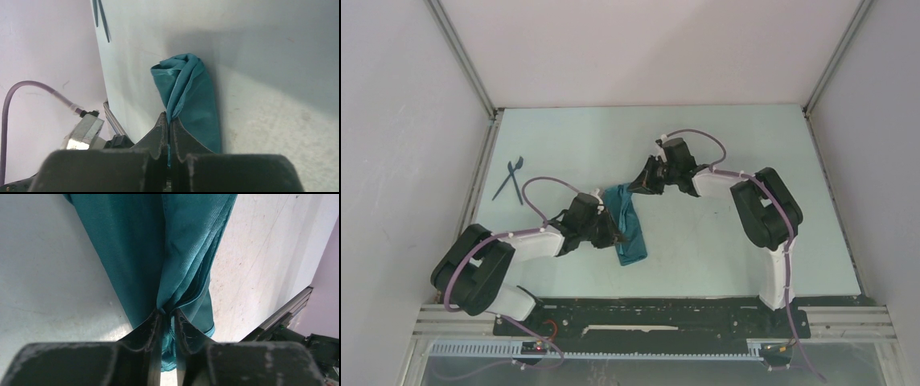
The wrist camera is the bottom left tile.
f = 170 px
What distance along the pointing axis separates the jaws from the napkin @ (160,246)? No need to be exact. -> 3 centimeters
